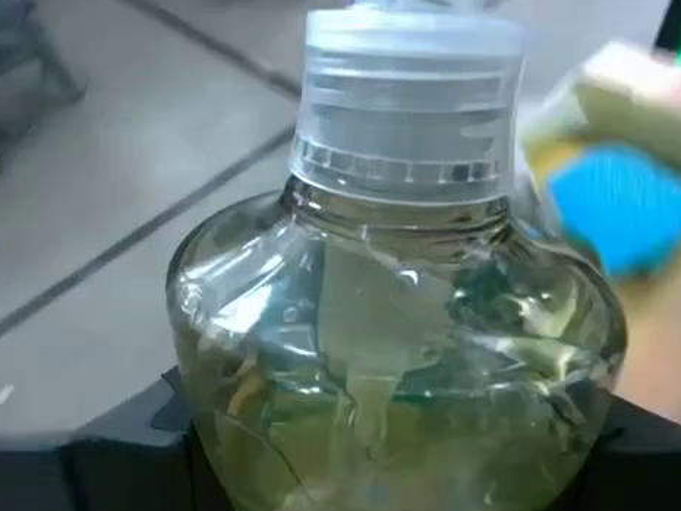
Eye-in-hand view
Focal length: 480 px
Input: From this vantage point, how far off is point <186, 43>?
A: 1.38 m
B: 2.84 m
Output: B
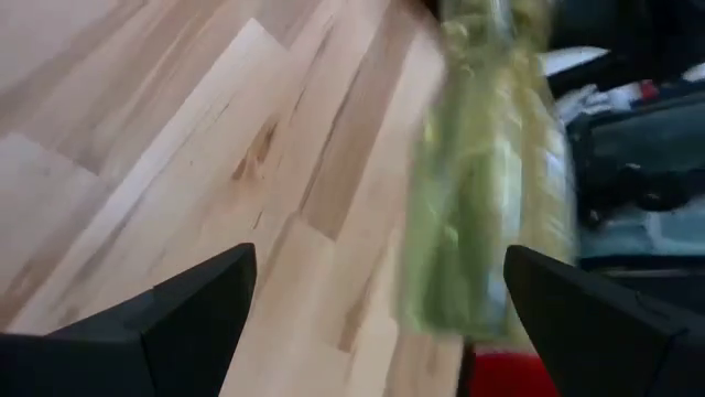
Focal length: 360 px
Input: From this vantage point, how far off is point <533, 334>?
A: 0.19 m
B: 0.41 m
C: 0.09 m
D: 0.04 m
Output: C
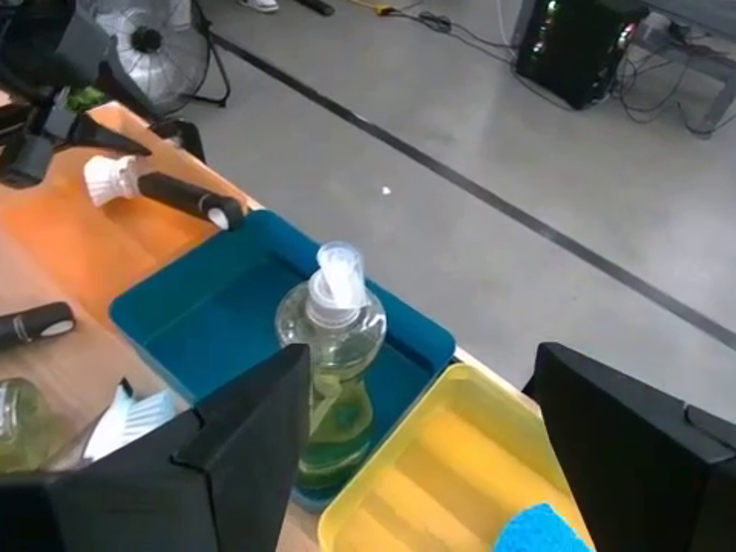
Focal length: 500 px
Input: From this vantage point, how far off is point <354, 408>?
A: 0.34 m
B: 1.51 m
C: 0.71 m
Output: A
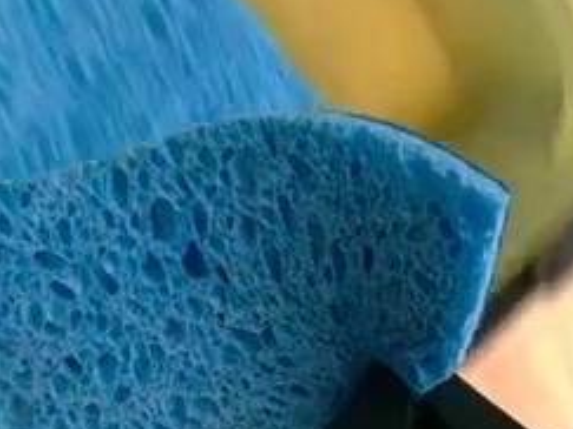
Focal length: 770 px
Input: From this vantage point, how far off is point <319, 147>?
A: 0.17 m
B: 0.10 m
Output: B
